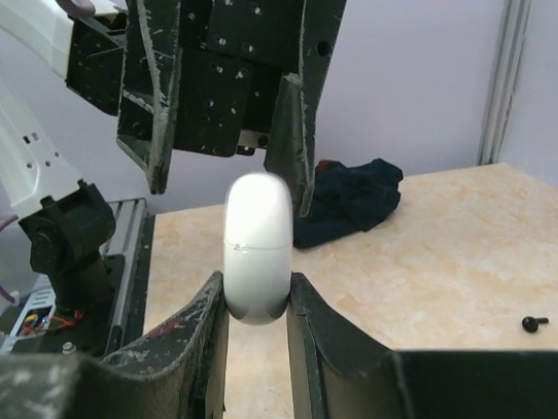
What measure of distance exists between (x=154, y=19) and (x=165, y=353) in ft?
0.437

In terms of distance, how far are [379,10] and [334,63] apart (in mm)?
116

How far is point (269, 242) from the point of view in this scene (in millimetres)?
113

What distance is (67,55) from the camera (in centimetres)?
30.0

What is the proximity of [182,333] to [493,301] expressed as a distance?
47.3 centimetres

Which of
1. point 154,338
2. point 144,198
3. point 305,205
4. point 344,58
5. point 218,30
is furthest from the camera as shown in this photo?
point 144,198

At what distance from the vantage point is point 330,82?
756 mm

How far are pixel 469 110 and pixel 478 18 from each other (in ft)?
0.570

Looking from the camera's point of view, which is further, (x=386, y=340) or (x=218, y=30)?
(x=386, y=340)

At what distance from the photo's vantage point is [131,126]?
19.3cm

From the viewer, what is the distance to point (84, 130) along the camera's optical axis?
2.337 ft

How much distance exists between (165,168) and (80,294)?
1.325ft

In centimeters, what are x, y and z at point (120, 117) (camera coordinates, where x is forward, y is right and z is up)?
(19.1, -7.5, 4.3)

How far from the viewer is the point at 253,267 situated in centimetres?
11.3

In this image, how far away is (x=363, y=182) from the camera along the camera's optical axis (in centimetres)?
63.0

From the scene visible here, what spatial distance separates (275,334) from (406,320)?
14.7 centimetres

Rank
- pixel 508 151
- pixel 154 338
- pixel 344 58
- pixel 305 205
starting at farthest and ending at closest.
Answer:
pixel 508 151, pixel 344 58, pixel 305 205, pixel 154 338

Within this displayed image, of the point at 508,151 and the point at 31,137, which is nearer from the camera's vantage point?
the point at 31,137

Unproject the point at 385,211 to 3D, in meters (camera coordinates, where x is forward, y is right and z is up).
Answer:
(0.630, 0.165, -0.004)

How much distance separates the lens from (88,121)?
708mm

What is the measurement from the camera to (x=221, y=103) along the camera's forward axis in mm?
203

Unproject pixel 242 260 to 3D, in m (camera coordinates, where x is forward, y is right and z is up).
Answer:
(0.113, -0.010, -0.015)

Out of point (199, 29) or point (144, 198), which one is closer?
point (199, 29)
